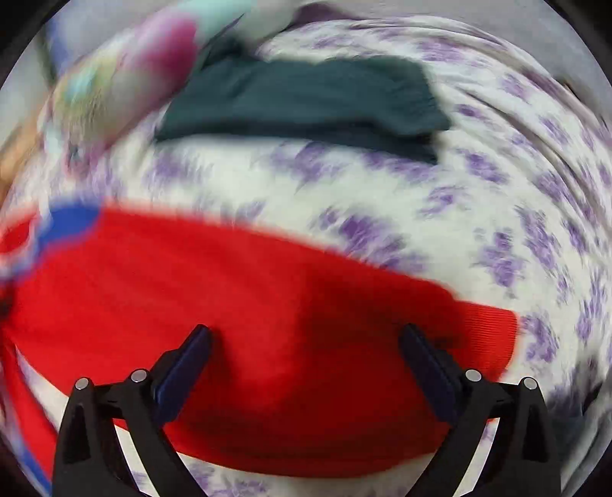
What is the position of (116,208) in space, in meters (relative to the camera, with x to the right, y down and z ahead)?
(-0.161, -0.044, 0.149)

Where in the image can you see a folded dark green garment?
(306, 99)

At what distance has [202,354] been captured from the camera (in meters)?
0.101

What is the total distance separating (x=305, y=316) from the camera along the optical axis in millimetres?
120

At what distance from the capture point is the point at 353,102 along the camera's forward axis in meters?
0.170

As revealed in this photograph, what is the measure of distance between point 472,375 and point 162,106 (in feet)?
1.045

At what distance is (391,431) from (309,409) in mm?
48

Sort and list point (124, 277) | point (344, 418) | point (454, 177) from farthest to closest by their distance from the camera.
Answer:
point (454, 177) → point (124, 277) → point (344, 418)

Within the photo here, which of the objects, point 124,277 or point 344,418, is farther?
point 124,277

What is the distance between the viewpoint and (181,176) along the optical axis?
0.161 metres

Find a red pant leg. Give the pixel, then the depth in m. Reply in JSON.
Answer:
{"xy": [249, 325], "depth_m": 0.119}

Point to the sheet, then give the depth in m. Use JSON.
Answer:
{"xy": [497, 214], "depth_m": 0.153}

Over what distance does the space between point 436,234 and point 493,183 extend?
11.1cm

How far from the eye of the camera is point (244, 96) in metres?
0.175

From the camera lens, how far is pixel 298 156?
16.6 centimetres

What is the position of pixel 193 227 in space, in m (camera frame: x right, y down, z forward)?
(-0.073, -0.021, 0.141)

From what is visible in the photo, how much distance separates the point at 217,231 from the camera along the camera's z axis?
0.140 metres

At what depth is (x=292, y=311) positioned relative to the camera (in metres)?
0.120

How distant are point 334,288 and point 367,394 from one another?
0.201ft

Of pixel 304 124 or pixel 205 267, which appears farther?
pixel 304 124
